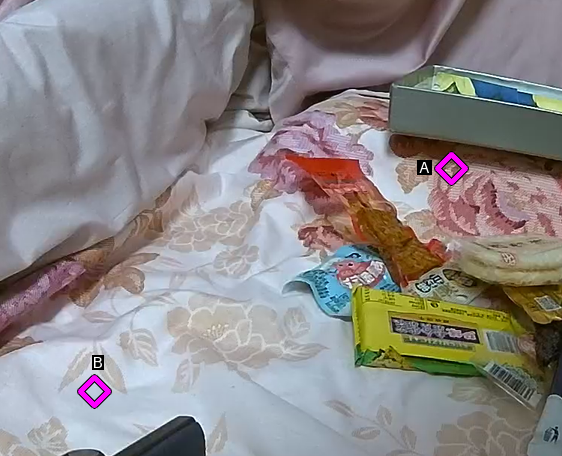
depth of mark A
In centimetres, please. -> 42.5
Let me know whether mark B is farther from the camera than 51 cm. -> no
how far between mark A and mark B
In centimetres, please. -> 30.9
